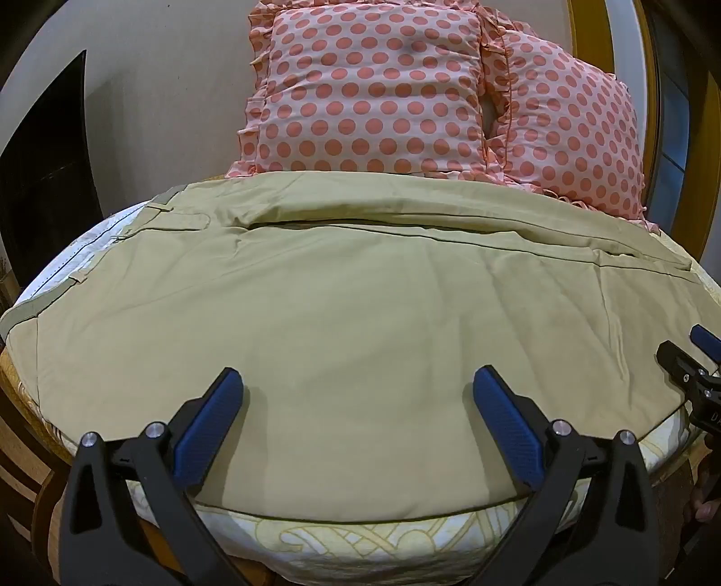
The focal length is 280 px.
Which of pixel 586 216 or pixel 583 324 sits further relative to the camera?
pixel 586 216

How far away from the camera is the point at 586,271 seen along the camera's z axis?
19.7 centimetres

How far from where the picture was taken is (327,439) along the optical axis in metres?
0.097

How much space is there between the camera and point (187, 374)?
11.7 centimetres

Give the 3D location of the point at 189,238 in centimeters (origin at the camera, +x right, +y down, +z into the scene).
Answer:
(-17.5, -5.9, 24.2)

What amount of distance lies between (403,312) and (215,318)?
0.369 ft

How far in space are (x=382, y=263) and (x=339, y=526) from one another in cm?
16.6

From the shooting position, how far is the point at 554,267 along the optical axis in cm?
20.3

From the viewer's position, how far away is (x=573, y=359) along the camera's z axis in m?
0.122

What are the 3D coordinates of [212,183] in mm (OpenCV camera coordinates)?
(-268, -204, 424)

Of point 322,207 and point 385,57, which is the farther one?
point 385,57

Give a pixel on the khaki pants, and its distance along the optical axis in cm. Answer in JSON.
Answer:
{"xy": [352, 325], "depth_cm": 14.9}

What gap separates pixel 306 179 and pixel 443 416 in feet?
1.261

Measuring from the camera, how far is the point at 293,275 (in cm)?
18.7

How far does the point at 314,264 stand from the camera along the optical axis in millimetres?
198

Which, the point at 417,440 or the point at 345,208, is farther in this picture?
the point at 345,208

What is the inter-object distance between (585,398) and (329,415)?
13.0cm

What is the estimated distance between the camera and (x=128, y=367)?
0.115 meters
